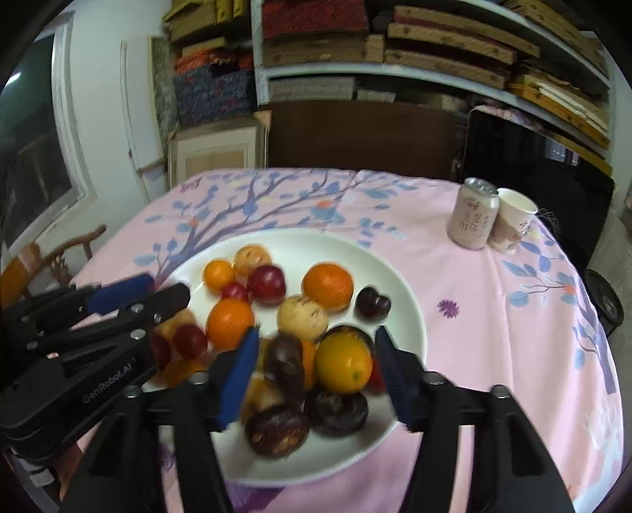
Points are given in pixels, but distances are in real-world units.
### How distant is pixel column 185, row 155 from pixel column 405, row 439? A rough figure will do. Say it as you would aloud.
Fifty-seven inches

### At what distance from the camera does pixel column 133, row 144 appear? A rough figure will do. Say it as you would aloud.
Thirty-five inches

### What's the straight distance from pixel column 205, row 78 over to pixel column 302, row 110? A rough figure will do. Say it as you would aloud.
Twenty-six inches

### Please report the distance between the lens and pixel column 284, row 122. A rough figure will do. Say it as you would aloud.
Thirty-seven inches

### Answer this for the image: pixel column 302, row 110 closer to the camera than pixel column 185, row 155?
Yes

